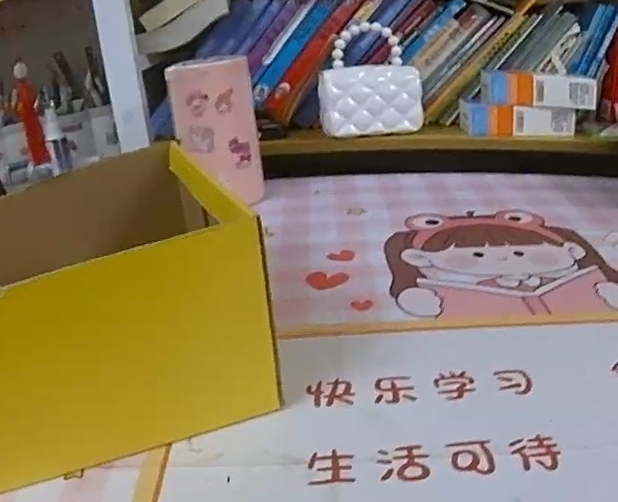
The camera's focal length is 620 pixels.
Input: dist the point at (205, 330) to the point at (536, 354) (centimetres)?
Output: 21.6 cm
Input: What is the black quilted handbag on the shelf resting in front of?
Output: The quilted handbag is white, not black, and it sits in front of a row of books.
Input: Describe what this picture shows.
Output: A yellow open box stands on a desk covered with a pink and white cartoon mat, with a pink cylindrical object behind it and a shelf holding books, a small handbag and some little boxes at the back.
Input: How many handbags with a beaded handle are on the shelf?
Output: Just one
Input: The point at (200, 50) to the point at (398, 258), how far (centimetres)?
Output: 44.2 cm
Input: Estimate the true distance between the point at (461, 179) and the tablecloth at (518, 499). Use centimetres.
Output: 50.0 cm
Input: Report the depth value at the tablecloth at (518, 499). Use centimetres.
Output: 27.1 cm
